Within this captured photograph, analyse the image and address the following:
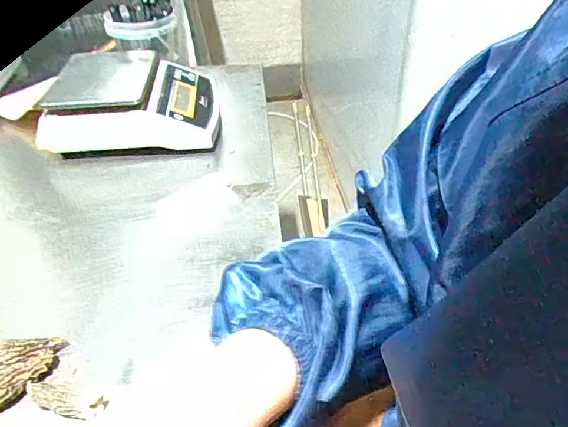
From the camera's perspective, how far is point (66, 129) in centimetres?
64.5

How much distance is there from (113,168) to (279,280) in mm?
460

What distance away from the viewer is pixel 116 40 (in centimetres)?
75.1

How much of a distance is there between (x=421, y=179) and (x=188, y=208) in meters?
0.353

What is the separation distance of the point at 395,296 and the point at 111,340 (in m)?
0.284

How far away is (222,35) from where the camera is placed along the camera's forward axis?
2.125m

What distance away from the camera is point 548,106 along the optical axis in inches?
7.19

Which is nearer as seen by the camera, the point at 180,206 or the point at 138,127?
the point at 180,206

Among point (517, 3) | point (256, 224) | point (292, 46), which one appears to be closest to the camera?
point (256, 224)

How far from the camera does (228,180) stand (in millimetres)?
631

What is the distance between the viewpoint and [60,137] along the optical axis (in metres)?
0.651

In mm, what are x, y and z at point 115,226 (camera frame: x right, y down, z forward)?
(-214, 16, 582)

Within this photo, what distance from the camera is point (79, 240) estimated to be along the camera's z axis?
1.818 ft

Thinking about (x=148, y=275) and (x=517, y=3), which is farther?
(x=517, y=3)

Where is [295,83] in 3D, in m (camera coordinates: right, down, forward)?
(0.055, -0.627, 2.214)

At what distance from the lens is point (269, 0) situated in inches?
70.20

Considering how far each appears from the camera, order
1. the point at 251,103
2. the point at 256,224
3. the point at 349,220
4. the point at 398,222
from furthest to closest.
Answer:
the point at 251,103
the point at 256,224
the point at 349,220
the point at 398,222

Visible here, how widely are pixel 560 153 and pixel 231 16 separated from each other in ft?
6.555

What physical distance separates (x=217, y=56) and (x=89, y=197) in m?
1.820

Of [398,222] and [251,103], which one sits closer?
[398,222]

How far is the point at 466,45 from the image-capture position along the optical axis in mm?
931

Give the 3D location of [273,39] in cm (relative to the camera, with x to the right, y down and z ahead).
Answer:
(-4.7, -78.4, 207.3)

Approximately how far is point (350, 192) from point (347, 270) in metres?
1.422
